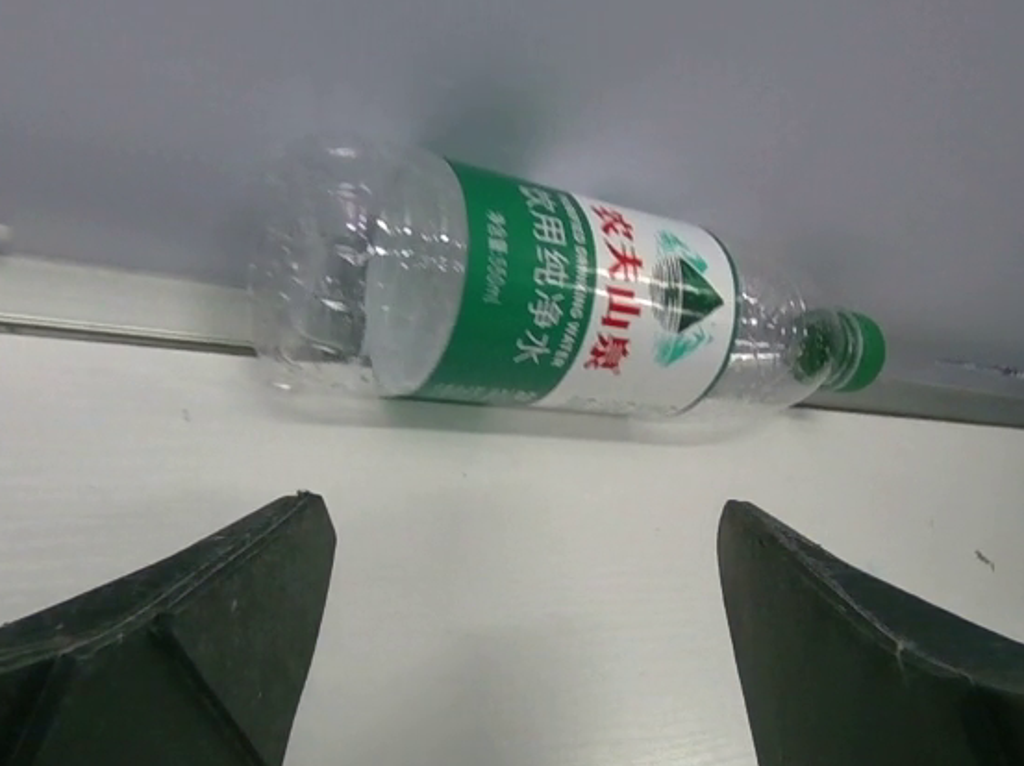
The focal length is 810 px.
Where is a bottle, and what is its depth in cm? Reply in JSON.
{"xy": [462, 285], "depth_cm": 18.9}
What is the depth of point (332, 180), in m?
0.198
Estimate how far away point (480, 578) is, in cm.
21.7
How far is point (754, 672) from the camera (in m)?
0.121
